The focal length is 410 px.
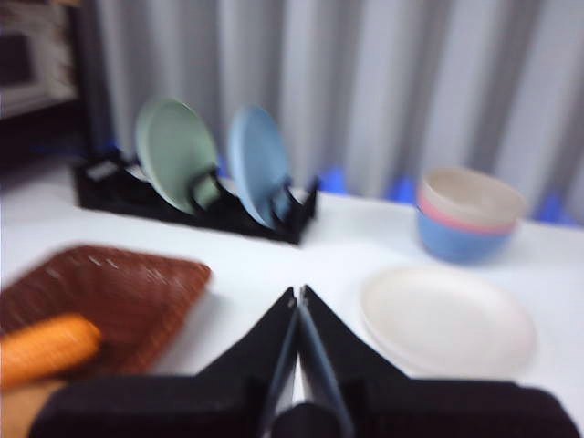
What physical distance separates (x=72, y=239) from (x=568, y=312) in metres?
0.709

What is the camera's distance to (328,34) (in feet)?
2.392

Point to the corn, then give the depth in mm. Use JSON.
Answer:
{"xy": [46, 349], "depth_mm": 355}

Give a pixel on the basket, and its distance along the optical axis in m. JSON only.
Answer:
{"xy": [109, 287], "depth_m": 0.495}

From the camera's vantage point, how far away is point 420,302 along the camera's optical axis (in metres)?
0.532

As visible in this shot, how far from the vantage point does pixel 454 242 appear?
0.580 m

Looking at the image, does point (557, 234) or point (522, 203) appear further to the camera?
point (557, 234)

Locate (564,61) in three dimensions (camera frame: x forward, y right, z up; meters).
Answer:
(0.658, 0.423, 0.250)

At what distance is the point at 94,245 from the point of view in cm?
49.2

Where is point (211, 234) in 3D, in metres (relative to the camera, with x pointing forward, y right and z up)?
(0.667, -0.143, -0.028)

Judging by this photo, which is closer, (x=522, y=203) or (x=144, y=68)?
(x=522, y=203)

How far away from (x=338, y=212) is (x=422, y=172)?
185 mm

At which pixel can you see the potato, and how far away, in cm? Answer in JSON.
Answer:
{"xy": [16, 405], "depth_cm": 28.7}

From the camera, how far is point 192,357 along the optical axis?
17.15 inches

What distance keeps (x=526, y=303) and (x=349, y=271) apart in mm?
238

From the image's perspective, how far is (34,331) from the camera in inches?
14.50

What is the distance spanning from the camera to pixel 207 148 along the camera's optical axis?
0.768 meters

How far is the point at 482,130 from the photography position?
75.0 centimetres

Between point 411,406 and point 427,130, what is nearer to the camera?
point 411,406

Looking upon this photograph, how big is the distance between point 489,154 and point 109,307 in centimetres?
68.8
